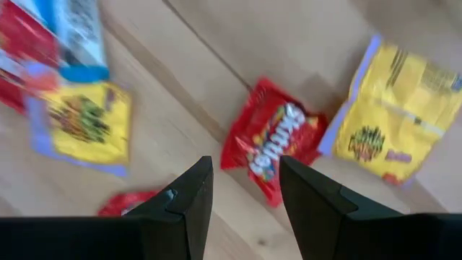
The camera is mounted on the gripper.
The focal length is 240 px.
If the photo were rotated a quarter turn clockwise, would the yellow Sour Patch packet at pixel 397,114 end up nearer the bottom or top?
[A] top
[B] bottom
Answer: [B] bottom
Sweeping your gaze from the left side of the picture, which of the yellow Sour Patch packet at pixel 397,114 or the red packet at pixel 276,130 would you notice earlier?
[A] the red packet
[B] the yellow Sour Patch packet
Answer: [A] the red packet
